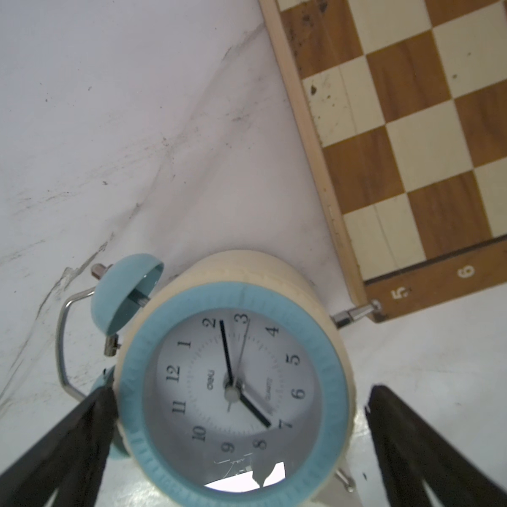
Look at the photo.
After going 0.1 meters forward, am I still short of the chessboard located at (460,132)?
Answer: no
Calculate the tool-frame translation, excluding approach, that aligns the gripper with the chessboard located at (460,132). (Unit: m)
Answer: right by 0.086 meters, then up by 0.074 meters
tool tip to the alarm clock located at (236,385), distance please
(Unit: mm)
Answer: 8 millimeters
